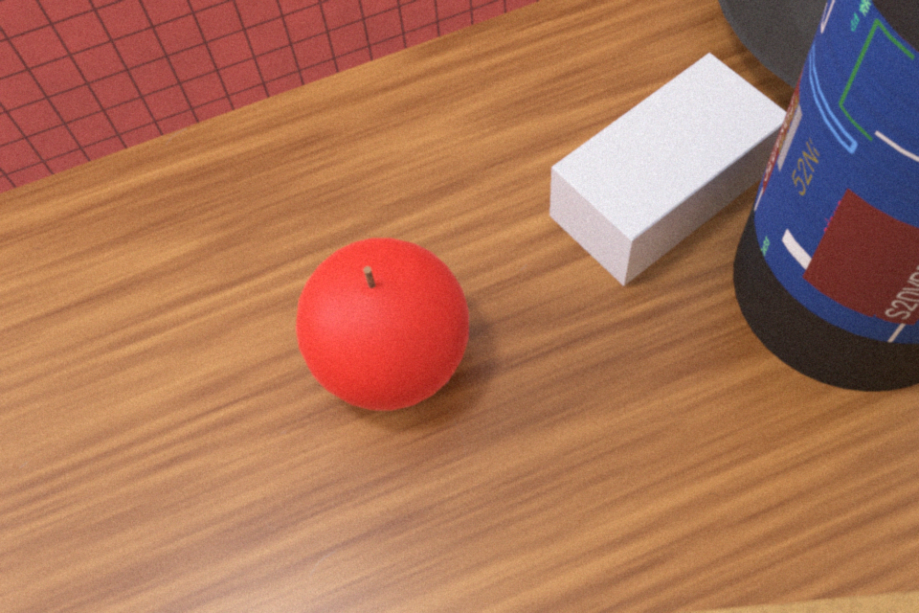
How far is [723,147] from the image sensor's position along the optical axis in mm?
353

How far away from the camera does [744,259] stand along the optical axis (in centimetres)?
34.7

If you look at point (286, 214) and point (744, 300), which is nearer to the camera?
point (744, 300)

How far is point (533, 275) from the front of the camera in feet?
1.221

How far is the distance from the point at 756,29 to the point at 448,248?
0.158 m

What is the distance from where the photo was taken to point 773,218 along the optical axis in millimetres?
309

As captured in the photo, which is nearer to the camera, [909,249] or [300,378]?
[909,249]

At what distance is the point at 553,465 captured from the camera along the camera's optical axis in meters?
0.337

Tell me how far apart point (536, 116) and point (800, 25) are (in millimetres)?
122

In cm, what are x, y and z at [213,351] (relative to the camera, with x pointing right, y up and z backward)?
(-9.3, -1.7, -36.6)

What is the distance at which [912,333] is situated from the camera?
300mm

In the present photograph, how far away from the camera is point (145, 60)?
757mm

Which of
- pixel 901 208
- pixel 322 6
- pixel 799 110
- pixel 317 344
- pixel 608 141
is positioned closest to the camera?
pixel 901 208

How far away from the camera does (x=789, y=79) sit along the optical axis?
14.89 inches

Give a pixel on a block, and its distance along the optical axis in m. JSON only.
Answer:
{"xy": [664, 167], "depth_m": 0.351}

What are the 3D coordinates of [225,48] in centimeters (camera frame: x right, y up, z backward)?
(-18.9, 20.8, -77.8)

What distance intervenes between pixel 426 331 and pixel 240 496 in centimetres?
9.2

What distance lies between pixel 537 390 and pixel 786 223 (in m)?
0.105
